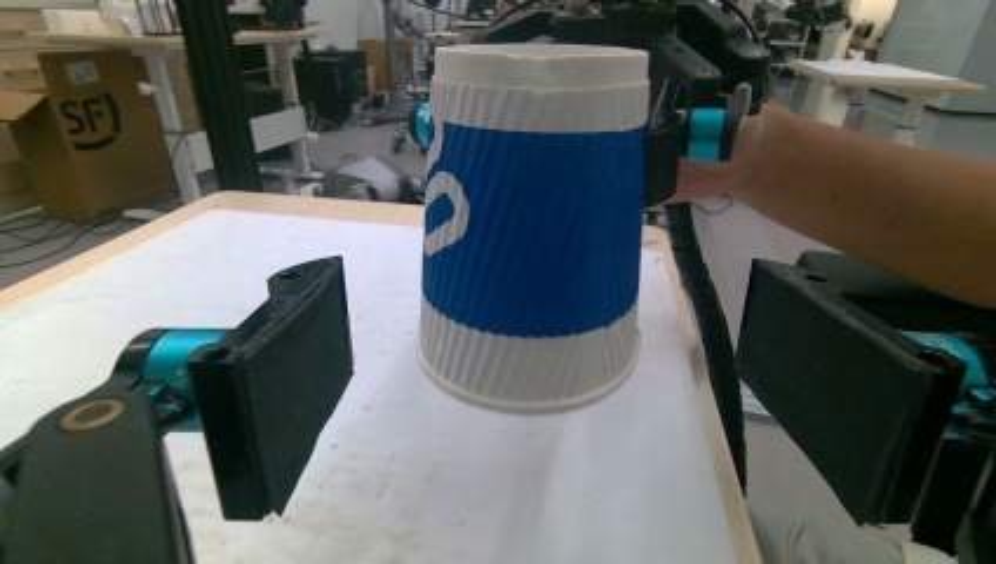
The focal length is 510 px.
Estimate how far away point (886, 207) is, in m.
0.289
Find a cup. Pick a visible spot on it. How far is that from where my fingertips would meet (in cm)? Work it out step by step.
Where the fingertips would meet: at (541, 315), depth ~ 11.4 cm
Cup: at (534, 191), depth ~ 12.2 cm
Ahead = object depth - fingertip depth = 12.2 - 11.4 = 0.8 cm
Right of the fingertips ~ -0.1 cm
Down from the fingertips ~ -2.9 cm
Distance = sqrt(ahead**2 + right**2 + down**2) = sqrt(0.8**2 + (-0.1)**2 + (-2.9)**2) = 3.0 cm
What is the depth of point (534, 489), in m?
0.250
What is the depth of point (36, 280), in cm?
42.0
